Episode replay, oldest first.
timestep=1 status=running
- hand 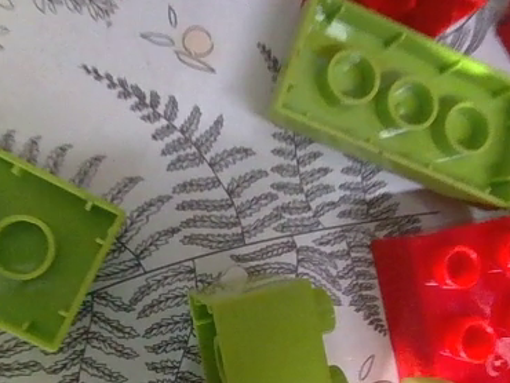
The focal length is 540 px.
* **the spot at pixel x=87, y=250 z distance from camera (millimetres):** 108
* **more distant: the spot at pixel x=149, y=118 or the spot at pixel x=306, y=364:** spot at pixel x=149, y=118
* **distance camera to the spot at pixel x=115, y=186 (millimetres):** 122
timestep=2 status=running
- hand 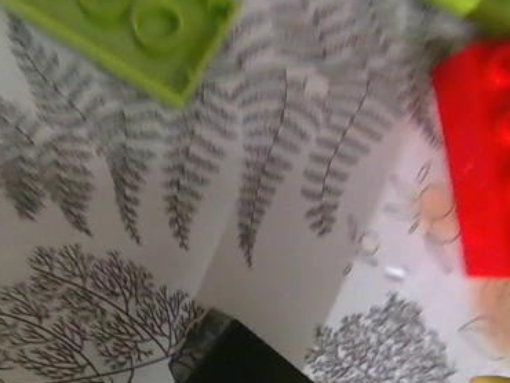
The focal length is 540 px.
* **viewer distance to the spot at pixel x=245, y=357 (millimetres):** 113
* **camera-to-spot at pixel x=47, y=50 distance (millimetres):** 140
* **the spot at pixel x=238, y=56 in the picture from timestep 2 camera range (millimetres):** 153
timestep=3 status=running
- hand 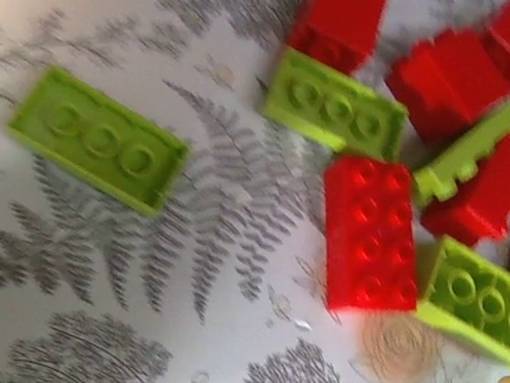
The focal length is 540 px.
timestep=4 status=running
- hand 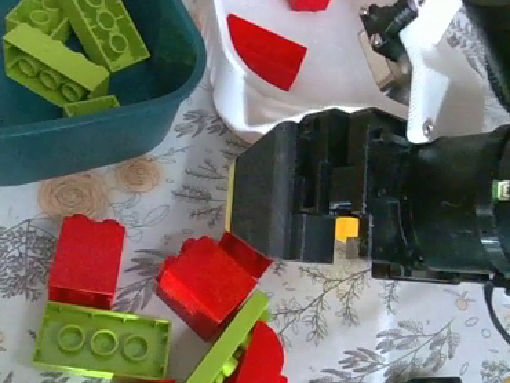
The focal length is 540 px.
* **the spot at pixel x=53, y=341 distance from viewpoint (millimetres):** 250
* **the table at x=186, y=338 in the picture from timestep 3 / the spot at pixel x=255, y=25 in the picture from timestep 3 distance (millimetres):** 147
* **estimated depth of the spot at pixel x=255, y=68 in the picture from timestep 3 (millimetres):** 250
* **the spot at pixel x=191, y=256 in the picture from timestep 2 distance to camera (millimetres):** 142
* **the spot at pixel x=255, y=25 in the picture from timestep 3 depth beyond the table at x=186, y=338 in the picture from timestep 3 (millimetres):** 53
